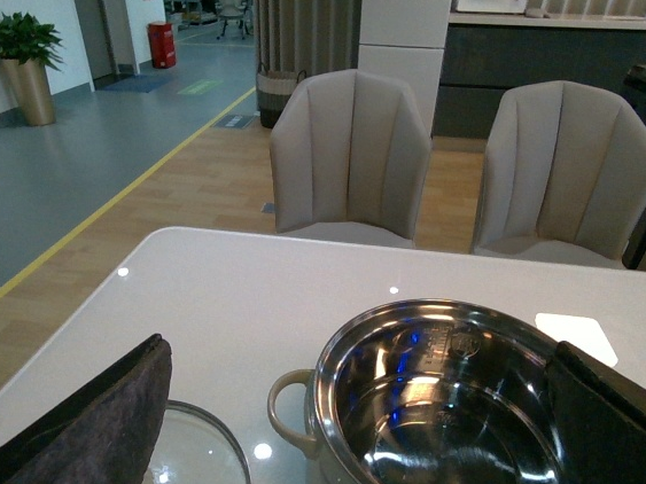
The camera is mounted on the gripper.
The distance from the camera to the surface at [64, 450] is 2.5 in.
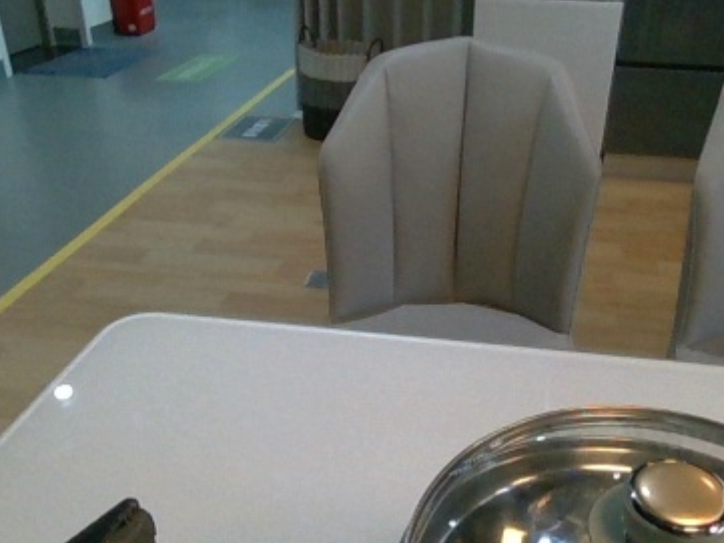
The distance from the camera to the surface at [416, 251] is 59.6 in.
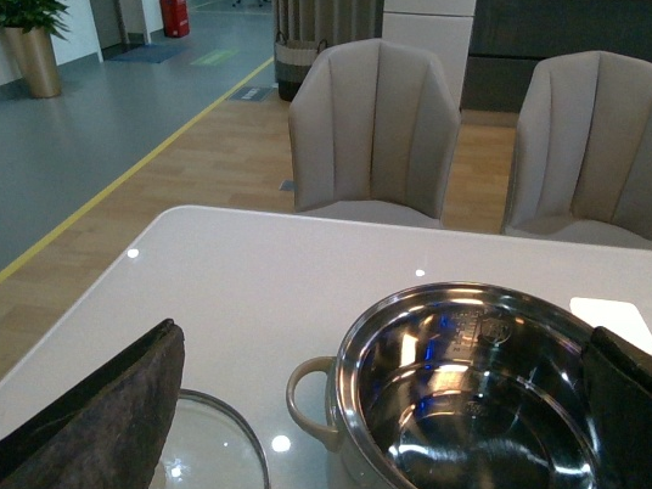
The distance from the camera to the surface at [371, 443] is 12.4 in.
